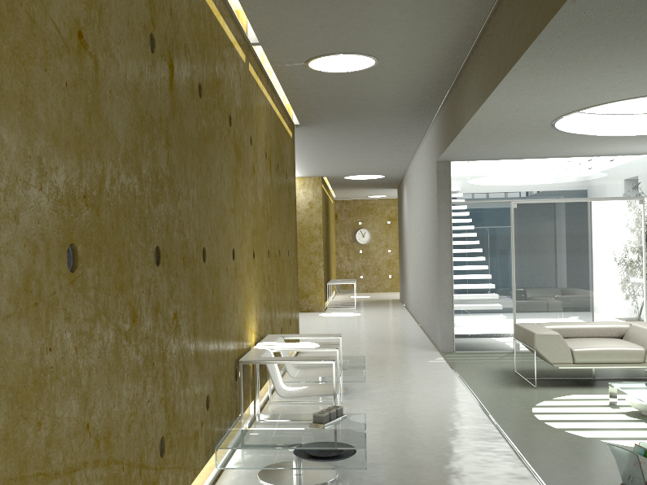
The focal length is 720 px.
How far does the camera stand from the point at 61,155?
2309mm

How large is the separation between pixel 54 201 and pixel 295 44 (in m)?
4.53

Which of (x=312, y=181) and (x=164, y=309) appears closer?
(x=164, y=309)

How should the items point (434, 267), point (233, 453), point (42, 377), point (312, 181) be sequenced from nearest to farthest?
point (42, 377)
point (233, 453)
point (434, 267)
point (312, 181)

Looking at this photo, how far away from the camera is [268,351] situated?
5.83 m

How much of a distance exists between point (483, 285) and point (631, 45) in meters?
5.92

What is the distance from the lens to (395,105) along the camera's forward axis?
9262mm

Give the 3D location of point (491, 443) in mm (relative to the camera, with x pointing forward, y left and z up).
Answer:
(5396, -1253, -1495)

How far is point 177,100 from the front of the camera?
12.5 feet

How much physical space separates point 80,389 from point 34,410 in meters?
0.35

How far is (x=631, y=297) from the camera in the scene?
397 inches

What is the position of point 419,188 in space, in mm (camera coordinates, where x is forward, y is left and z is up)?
(13387, -1765, 995)

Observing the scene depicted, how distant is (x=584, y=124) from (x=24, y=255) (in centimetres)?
731

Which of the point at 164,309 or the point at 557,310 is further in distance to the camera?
the point at 557,310

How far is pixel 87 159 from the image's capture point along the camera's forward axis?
2530 millimetres

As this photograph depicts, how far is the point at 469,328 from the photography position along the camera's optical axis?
403 inches

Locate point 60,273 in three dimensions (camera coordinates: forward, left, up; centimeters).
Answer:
(227, 84, -10)

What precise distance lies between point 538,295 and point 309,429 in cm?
630

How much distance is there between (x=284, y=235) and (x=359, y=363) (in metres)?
2.17

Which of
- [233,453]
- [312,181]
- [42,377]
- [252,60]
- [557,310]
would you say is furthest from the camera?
[312,181]

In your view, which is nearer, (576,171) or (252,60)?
(252,60)

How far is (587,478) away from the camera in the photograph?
453 cm

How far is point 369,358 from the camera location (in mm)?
9777
